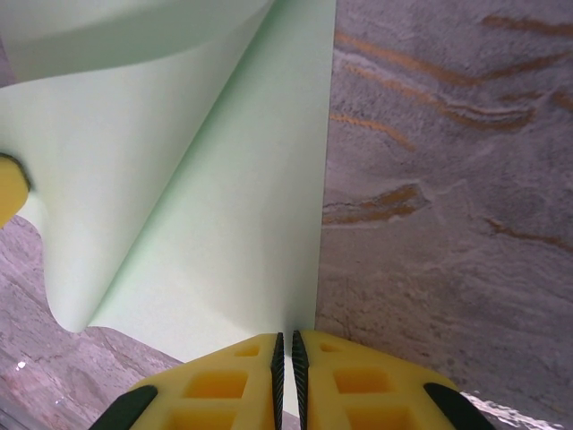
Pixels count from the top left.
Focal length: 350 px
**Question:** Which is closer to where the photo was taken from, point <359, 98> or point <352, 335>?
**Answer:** point <359, 98>

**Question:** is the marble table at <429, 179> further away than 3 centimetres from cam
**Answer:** Yes

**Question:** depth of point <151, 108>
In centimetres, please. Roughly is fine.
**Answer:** 8

